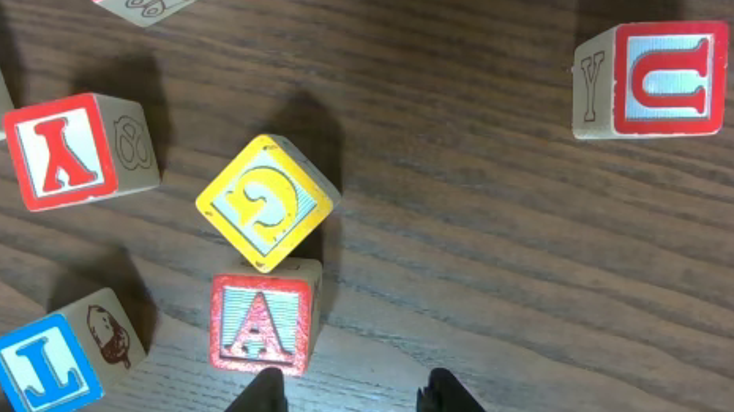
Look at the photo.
<question>quick check: the block @ (652, 65) to the left of gripper?
A) Yes
B) No</question>
<answer>B) No</answer>
<question>Is the yellow cube @ (270, 198) located left or right of the gripper in the camera view?
A) right
B) left</question>
<answer>B) left</answer>
<question>Tell me if the yellow cube @ (270, 198) is up or down from the block @ (652, 65) in this photo.
A) down
B) up</question>
<answer>A) down</answer>
